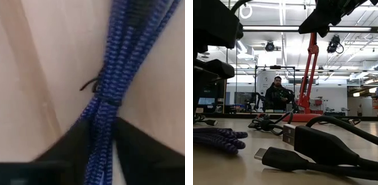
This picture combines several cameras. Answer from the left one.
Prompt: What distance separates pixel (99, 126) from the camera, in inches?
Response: 3.9in.

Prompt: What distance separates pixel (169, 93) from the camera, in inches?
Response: 4.3in.

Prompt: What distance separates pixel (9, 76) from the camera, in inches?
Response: 4.1in.

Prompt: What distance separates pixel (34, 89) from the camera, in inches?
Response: 4.2in.

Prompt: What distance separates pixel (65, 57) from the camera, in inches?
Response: 4.1in.

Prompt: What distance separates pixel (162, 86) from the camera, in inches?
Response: 4.3in.

